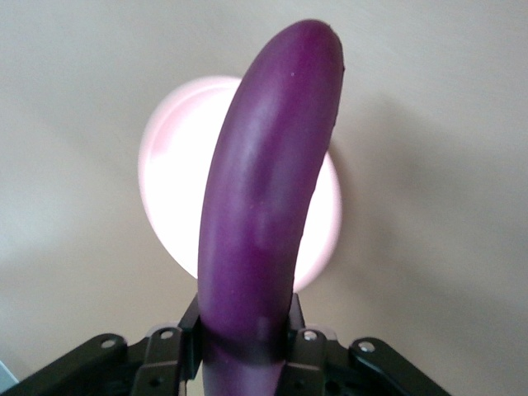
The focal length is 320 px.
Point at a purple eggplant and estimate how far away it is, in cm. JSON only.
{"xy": [275, 132], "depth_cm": 9.1}
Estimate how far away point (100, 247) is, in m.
0.423
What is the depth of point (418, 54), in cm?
22.0
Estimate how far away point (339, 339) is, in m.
0.308
